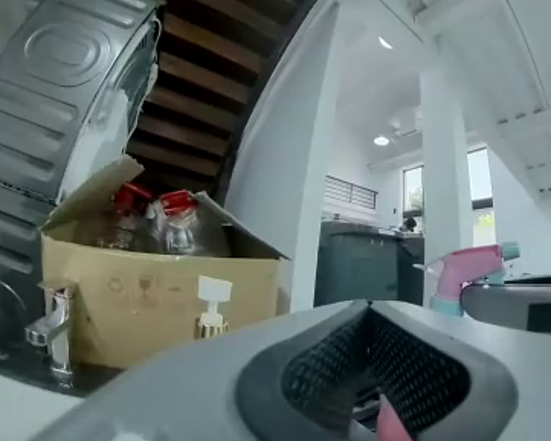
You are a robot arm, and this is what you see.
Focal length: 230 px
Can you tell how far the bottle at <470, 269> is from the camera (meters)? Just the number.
0.14
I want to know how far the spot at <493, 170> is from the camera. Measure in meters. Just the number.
4.13
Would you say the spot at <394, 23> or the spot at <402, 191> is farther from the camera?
spot at <402, 191>
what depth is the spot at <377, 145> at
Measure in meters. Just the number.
6.55
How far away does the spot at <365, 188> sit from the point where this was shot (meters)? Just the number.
7.41
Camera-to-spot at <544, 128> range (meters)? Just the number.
1.28
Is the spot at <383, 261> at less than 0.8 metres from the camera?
no
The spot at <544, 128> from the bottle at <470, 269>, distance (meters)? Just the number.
3.19
